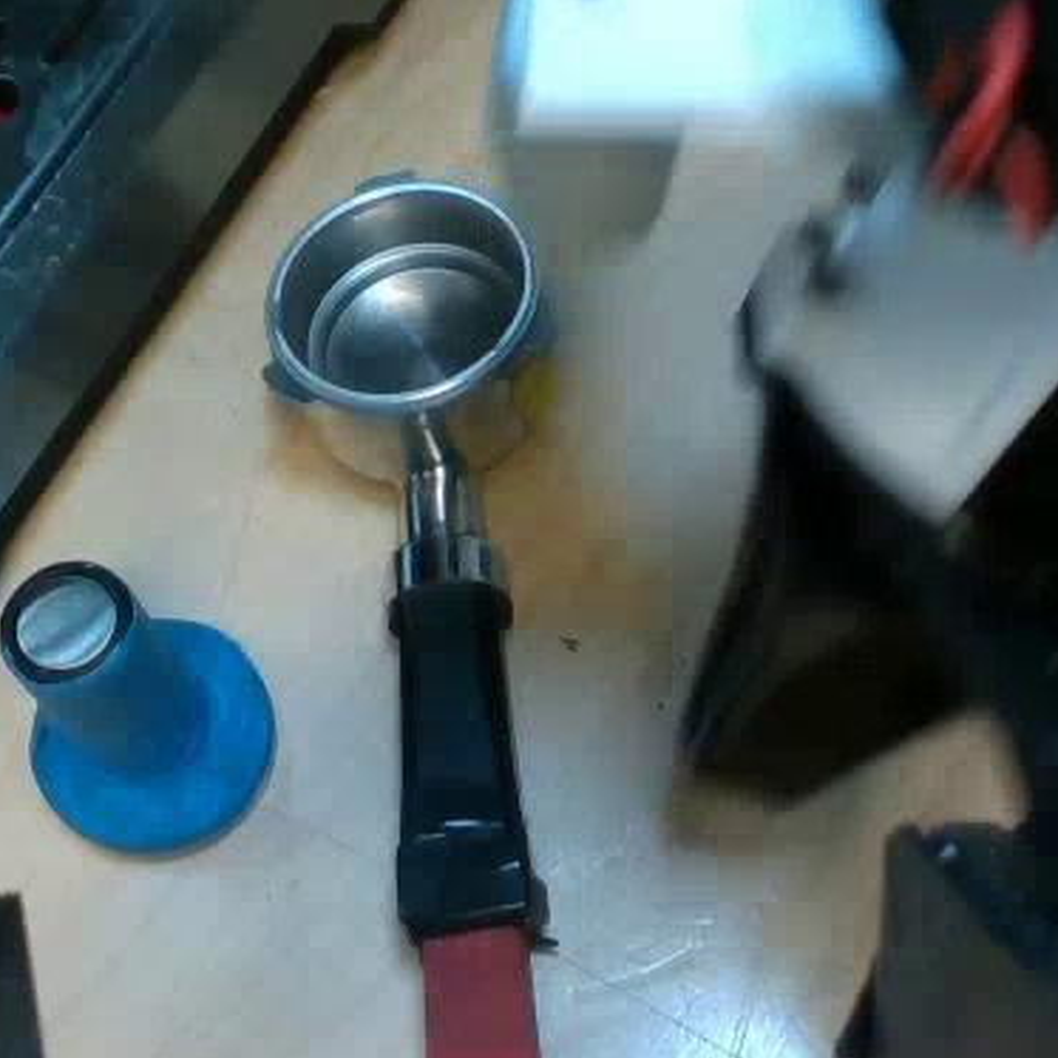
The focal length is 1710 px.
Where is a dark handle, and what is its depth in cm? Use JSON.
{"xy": [466, 866], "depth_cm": 32.1}
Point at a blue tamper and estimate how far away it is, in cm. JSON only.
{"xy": [151, 750], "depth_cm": 33.5}
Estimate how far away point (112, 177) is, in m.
0.364
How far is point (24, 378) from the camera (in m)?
0.359
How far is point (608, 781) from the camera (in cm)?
35.2
